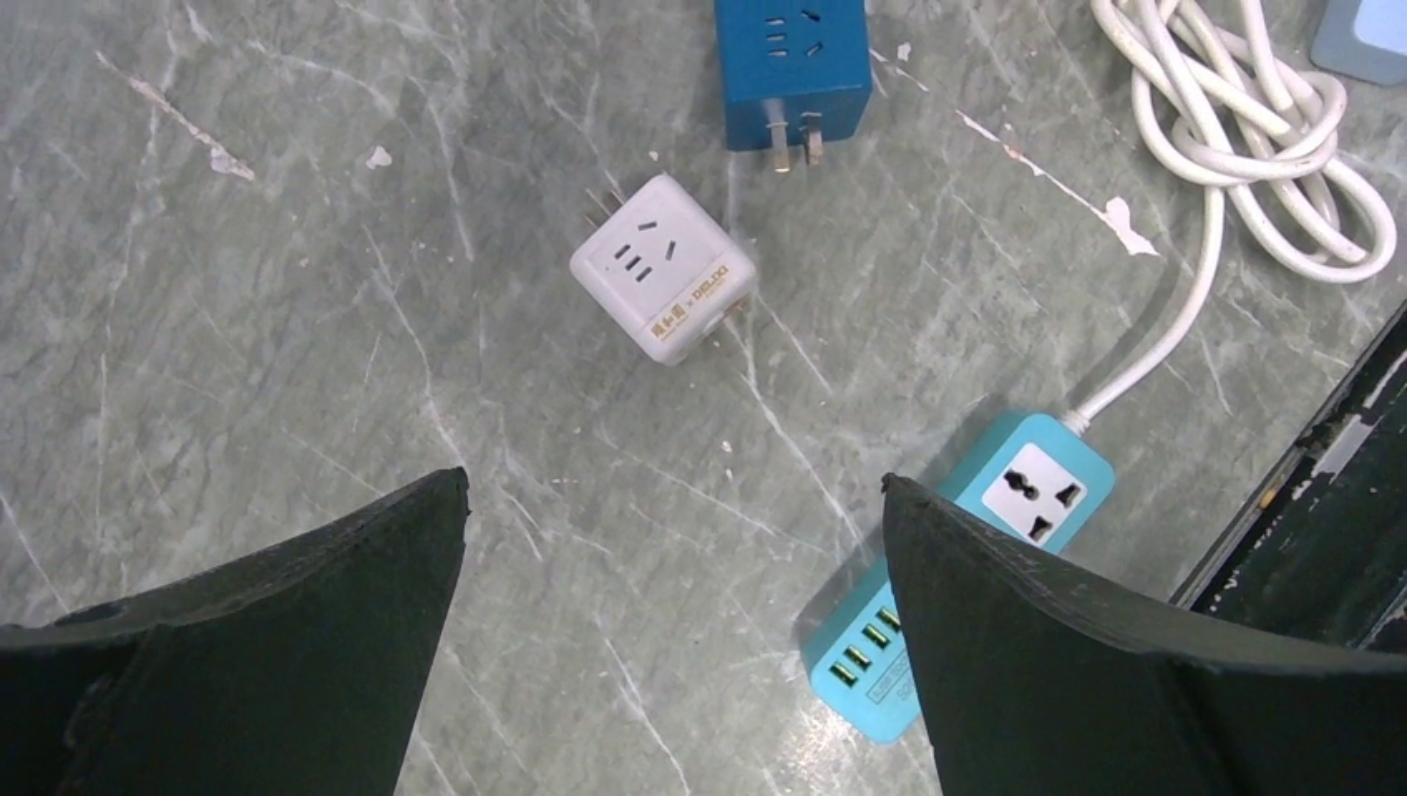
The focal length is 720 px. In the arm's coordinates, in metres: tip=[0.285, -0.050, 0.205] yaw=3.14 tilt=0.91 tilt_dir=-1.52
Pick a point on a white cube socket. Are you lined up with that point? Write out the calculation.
White cube socket: at (661, 266)
Going straight down, the gripper lands at: (719, 449)
Offset right in the picture ≈ -0.021 m
Offset up in the picture ≈ 0.075 m
Picture right, in the arm's axes = (cos(yaw), sin(yaw)) = (cos(3.14), sin(3.14)) = (-1.000, 0.002)
Picture up, in the arm's axes = (-sin(yaw), cos(yaw)) = (-0.002, -1.000)
Move = offset right × picture right + offset up × picture up = -0.021 × (-1.000, 0.002) + 0.075 × (-0.002, -1.000) = (0.021, -0.075) m
Target = tip + move = (0.285, -0.050) + (0.021, -0.075) = (0.306, -0.125) m
Length of the move = √(0.021² + (-0.075)²) = 0.078 m
Lined up (within 0.02 m)? 0.078 ≥ 0.02, so no
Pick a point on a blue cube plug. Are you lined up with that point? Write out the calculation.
Blue cube plug: at (793, 42)
Going straight down, the gripper lands at: (719, 449)
Offset right in the picture ≈ 0.031 m
Offset up in the picture ≈ 0.163 m
Picture right, in the arm's axes = (cos(yaw), sin(yaw)) = (cos(3.14), sin(3.14)) = (-1.000, 0.002)
Picture up, in the arm's axes = (-sin(yaw), cos(yaw)) = (-0.002, -1.000)
Move = offset right × picture right + offset up × picture up = 0.031 × (-1.000, 0.002) + 0.163 × (-0.002, -1.000) = (-0.031, -0.163) m
Target = tip + move = (0.285, -0.050) + (-0.031, -0.163) = (0.254, -0.213) m
Length of the move = √((-0.031)² + (-0.163)²) = 0.166 m
Lined up (within 0.02 m)? 0.166 ≥ 0.02, so no
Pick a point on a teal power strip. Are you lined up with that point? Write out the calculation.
Teal power strip: at (1032, 480)
Going straight down, the gripper lands at: (719, 449)
Offset right in the picture ≈ 0.137 m
Offset up in the picture ≈ -0.011 m
Picture right, in the arm's axes = (cos(yaw), sin(yaw)) = (cos(3.14), sin(3.14)) = (-1.000, 0.002)
Picture up, in the arm's axes = (-sin(yaw), cos(yaw)) = (-0.002, -1.000)
Move = offset right × picture right + offset up × picture up = 0.137 × (-1.000, 0.002) + (-0.011) × (-0.002, -1.000) = (-0.137, 0.011) m
Target = tip + move = (0.285, -0.050) + (-0.137, 0.011) = (0.148, -0.039) m
Length of the move = √((-0.137)² + 0.011²) = 0.137 m
Lined up (within 0.02 m)? 0.137 ≥ 0.02, so no
